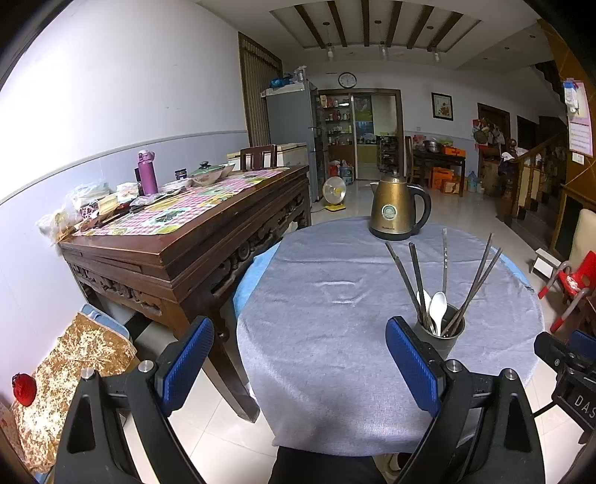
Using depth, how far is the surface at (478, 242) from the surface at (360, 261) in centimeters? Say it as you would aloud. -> forty-nine centimetres
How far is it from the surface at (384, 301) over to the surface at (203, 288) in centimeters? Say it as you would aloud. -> forty centimetres
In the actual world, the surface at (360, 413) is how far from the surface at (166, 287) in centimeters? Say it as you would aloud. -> forty centimetres
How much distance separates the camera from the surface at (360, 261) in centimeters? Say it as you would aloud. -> sixty-three centimetres
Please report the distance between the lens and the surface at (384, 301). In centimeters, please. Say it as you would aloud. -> forty-eight centimetres
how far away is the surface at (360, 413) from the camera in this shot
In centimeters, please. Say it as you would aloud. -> twenty-seven centimetres
